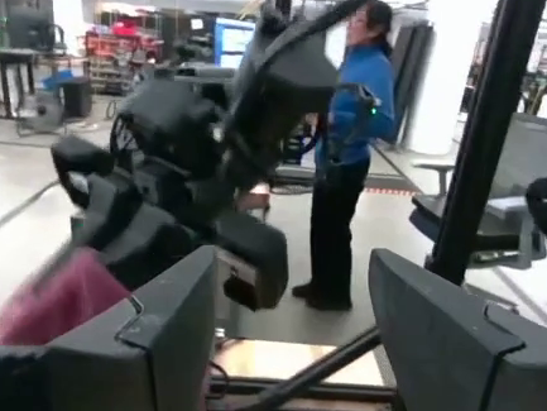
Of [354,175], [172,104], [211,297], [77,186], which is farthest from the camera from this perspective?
[354,175]

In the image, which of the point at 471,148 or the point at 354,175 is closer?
the point at 471,148

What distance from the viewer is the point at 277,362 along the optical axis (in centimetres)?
71.9

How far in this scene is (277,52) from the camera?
0.27 m

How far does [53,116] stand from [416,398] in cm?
544.8

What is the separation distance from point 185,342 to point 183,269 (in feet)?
0.06

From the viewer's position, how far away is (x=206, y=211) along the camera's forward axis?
0.876ft

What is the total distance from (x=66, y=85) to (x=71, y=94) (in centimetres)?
11.9

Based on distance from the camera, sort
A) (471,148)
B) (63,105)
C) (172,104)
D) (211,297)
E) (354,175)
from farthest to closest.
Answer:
1. (63,105)
2. (354,175)
3. (471,148)
4. (172,104)
5. (211,297)

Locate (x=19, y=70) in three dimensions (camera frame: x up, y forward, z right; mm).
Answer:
(1598, 4670, -3008)

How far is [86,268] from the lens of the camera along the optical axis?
228 mm

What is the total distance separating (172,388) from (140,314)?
14mm

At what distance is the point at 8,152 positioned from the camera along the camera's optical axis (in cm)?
404.7

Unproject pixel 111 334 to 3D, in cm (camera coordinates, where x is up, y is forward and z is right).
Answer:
(-2.0, 6.1, -2.5)

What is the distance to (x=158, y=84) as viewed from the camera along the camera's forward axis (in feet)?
0.88

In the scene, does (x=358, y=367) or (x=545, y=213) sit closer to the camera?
(x=545, y=213)

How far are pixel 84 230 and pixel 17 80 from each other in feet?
18.07

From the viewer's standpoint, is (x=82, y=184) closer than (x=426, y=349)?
No

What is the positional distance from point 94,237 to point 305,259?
8.006ft

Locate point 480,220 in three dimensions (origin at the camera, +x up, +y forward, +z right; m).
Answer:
(-0.018, 0.494, 0.245)

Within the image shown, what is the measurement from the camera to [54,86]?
474.8 centimetres

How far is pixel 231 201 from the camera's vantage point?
28.3 centimetres

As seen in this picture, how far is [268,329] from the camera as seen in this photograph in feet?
6.59
